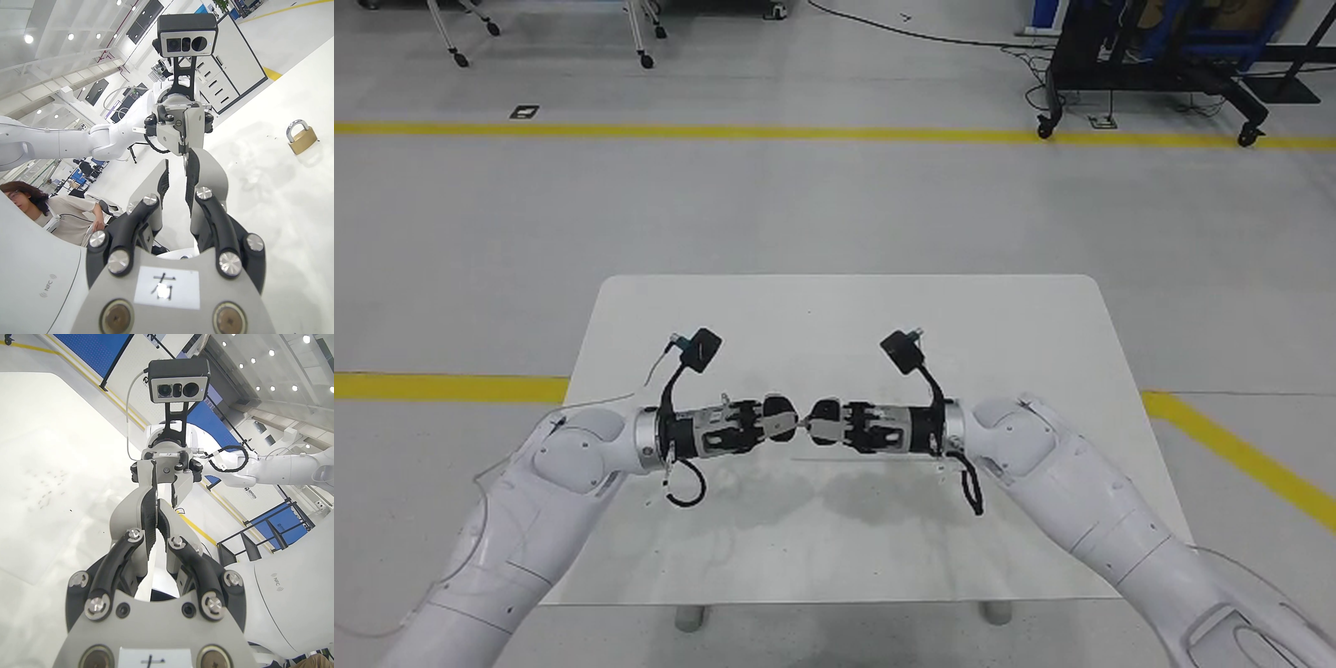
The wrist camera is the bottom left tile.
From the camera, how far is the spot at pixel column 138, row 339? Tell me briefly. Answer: About 7.9 ft.
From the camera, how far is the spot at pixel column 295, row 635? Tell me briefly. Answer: About 0.9 ft.
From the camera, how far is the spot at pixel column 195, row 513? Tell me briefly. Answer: About 8.8 ft.
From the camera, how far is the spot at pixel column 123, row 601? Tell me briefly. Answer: About 0.2 ft.
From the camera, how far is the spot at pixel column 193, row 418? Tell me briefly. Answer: About 10.0 ft.
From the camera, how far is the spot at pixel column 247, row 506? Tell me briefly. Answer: About 13.6 ft.
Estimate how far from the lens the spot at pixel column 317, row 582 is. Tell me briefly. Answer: Somewhere near 0.9 ft.
